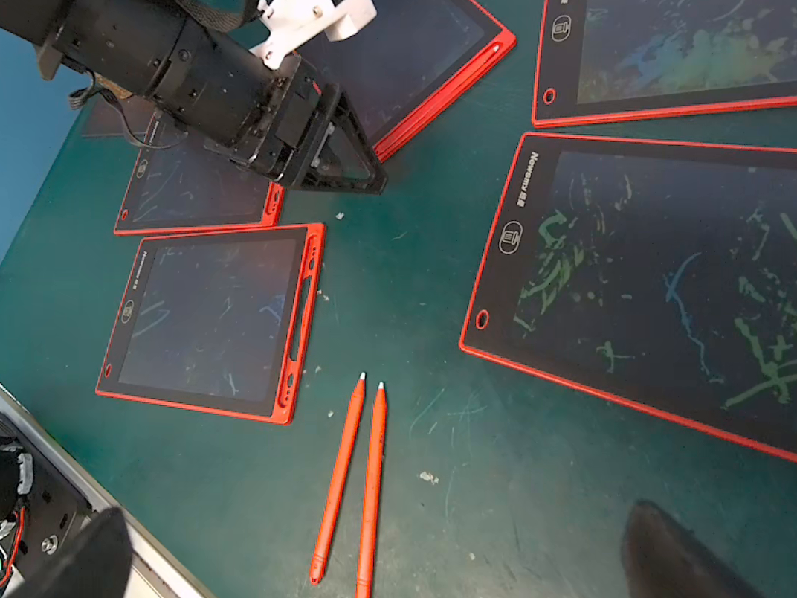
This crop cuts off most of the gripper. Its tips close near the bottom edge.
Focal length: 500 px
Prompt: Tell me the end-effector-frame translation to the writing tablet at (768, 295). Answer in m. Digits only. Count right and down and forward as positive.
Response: (0.196, 0.038, 0.151)

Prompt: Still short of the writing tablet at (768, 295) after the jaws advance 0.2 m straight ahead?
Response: no

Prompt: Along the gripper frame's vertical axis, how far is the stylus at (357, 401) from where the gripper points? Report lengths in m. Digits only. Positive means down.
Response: 0.140

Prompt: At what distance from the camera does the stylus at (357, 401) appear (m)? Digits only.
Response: 0.332

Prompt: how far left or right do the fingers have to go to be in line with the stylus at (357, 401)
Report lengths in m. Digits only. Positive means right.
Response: -0.007

